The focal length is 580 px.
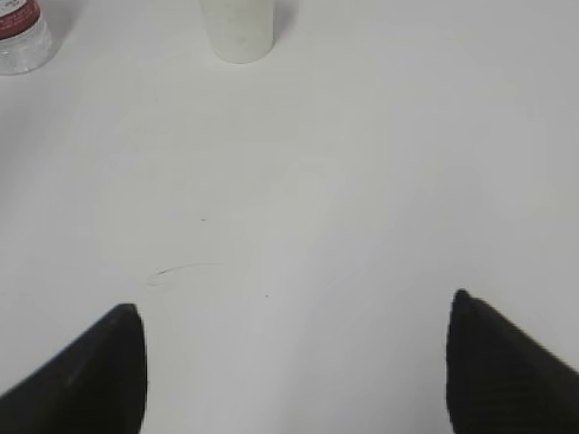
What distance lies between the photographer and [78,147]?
44.2 cm

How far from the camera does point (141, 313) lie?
36.0cm

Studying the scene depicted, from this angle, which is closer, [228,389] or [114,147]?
[228,389]

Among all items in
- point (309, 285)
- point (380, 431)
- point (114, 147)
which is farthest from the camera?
point (114, 147)

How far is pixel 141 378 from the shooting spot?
0.117 metres

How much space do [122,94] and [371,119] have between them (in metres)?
0.202

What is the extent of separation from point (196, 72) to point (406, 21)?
19.7 centimetres

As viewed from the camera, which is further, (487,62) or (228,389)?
(487,62)

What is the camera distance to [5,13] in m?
0.445

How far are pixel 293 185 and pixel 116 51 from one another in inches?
8.42

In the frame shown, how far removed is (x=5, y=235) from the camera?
1.300ft

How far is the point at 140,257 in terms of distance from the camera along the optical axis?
0.384 meters

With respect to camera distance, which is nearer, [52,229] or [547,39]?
[52,229]

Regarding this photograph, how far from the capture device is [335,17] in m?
0.537

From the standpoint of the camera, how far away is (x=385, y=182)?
0.419 m

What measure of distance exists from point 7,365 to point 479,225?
30.8 centimetres

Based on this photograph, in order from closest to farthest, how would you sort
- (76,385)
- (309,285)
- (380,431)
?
(76,385) → (380,431) → (309,285)

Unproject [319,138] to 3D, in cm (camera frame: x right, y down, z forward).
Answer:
(2.3, -6.1, 44.6)

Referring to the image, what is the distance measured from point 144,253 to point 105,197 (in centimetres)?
5.8

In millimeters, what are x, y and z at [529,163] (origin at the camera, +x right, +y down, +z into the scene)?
(177, -40, 428)

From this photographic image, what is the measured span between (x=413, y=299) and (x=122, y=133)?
25.2 centimetres

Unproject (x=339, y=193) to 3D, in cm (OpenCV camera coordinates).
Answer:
(3.6, -1.7, 41.4)

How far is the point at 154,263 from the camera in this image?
1.252ft
